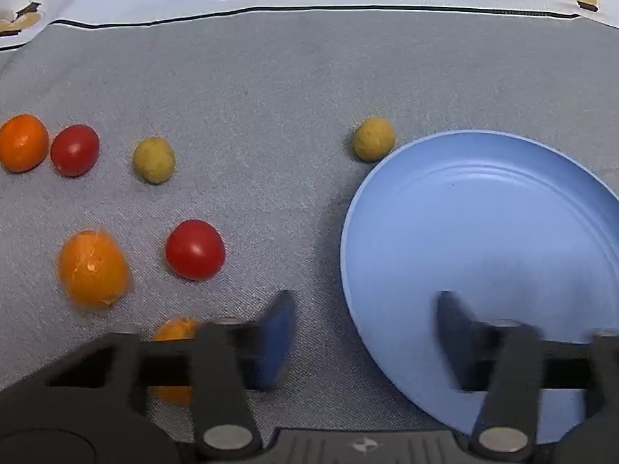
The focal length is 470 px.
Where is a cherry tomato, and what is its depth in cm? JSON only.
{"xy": [75, 150], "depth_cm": 24.6}
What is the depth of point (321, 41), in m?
0.372
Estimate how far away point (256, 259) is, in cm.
25.1
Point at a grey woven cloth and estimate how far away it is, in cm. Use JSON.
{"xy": [268, 69], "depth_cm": 34.4}
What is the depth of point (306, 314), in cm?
23.5
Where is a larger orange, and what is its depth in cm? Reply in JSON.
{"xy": [92, 269], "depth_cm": 19.3}
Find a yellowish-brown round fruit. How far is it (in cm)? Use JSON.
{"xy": [374, 139], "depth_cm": 30.0}
